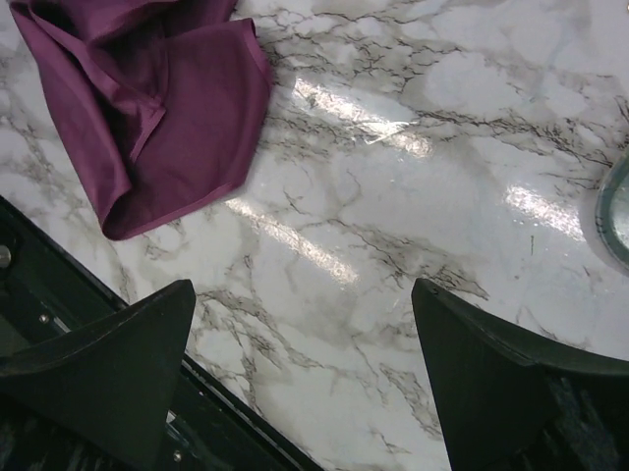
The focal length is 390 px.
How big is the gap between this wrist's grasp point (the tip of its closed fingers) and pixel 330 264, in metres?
0.178

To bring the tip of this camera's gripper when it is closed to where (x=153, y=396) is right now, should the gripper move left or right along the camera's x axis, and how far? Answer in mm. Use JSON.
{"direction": "left", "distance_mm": 43}

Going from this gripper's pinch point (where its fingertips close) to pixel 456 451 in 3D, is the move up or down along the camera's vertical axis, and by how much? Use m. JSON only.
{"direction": "down", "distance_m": 0.040}

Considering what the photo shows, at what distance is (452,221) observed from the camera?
11.30 inches

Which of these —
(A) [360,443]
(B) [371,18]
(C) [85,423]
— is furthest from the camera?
(A) [360,443]

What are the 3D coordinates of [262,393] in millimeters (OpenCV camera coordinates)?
(-51, 146, 359)

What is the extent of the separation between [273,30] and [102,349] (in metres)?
0.321

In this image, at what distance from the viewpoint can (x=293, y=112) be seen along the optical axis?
0.331m

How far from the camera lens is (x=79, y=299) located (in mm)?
449

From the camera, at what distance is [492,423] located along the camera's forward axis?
0.083 meters

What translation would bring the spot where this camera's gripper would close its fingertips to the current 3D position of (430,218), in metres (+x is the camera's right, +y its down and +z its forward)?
(0.092, -0.034, 0.144)

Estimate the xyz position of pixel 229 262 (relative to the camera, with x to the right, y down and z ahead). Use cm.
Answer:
(-8.3, 2.4, 36.5)

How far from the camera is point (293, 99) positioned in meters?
0.330

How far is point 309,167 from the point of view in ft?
1.078

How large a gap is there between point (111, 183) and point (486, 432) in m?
0.398

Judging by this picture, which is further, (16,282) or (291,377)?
(16,282)

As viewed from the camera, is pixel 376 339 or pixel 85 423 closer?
pixel 85 423

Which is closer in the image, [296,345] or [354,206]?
[354,206]

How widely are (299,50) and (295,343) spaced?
25.4cm

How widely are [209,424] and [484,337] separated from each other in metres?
0.370

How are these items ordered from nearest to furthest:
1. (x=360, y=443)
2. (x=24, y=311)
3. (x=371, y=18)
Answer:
(x=371, y=18)
(x=360, y=443)
(x=24, y=311)

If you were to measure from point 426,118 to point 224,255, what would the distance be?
215mm

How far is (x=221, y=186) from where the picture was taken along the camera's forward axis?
0.356m

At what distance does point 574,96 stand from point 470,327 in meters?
0.236

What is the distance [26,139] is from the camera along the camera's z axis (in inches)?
18.49

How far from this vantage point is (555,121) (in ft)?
0.847

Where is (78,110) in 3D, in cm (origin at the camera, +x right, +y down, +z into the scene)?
(-24.3, -12.9, 38.7)
